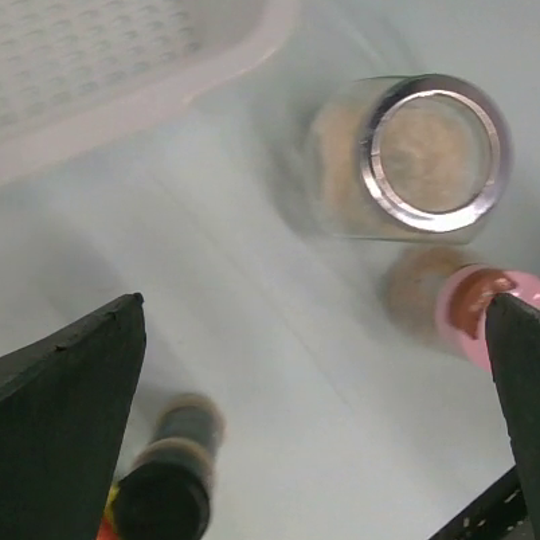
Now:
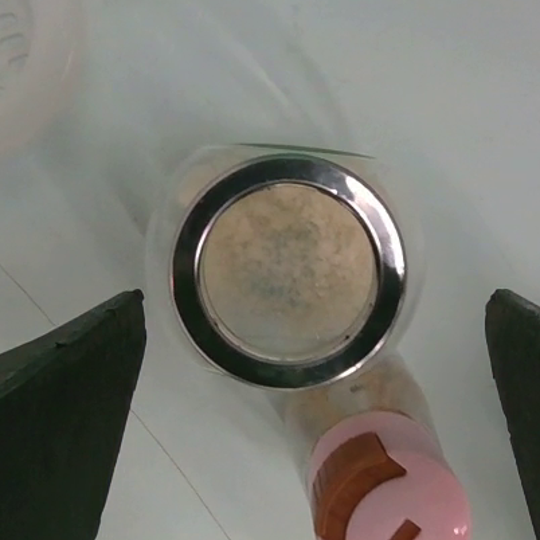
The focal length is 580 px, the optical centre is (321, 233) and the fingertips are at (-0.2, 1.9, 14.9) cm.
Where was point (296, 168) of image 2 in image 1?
[442, 82]
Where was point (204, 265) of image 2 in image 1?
[379, 142]
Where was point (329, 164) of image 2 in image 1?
[461, 81]
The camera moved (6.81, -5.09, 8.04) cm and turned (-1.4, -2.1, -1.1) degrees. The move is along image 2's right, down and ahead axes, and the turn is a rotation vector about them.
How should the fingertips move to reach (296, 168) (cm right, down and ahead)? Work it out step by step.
In image 1: (442, 82)
Lens distortion: small
Without the rotation = (442, 82) rotated by (1.4, 2.1, 1.1) degrees = (468, 68)
Shift in x = 468 - 296 = 172 px
Pixels from centre = 468 - 321 = 147 px
Depth = (focal length · move right - pixels from centre · move ahead) / shift = (580 · 6.81 - 147 · 8.04) / 172 = (3949.8 - 1181.88) / 172 = 2767.92 / 172 = 16.1 cm
Right of the camera = (x - centre x) · depth / focal length = (296 - 321) · 16.1 / 580 = -0.7 cm
Down from the camera = (y - centre y) · depth / focal length = (168 - 233) · 16.1 / 580 = -1.8 cm
From the fingertips = (right, down, depth) - fingertips = (-0.7, -1.8, 16.1) - (-0.2, 1.9, 14.9) = (-0.5, -3.7, 1.2) cm
Between the fingers? no
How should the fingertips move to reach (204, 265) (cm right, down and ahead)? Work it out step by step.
In image 1: (379, 142)
Lens distortion: small
Without the rotation = (379, 142) rotated by (1.4, 2.1, 1.1) degrees = (403, 128)
Shift in x = 403 - 204 = 199 px
Pixels from centre = 403 - 321 = 82 px
Depth = (focal length · move right - pixels from centre · move ahead) / shift = (580 · 6.81 - 82 · 8.04) / 199 = (3949.8 - 659.28) / 199 = 3290.52 / 199 = 16.5 cm
Right of the camera = (x - centre x) · depth / focal length = (204 - 321) · 16.5 / 580 = -3.3 cm
Down from the camera = (y - centre y) · depth / focal length = (265 - 233) · 16.5 / 580 = 0.9 cm
From the fingertips = (right, down, depth) - fingertips = (-3.3, 0.9, 16.5) - (-0.2, 1.9, 14.9) = (-3.1, -1.0, 1.6) cm
Between the fingers? no
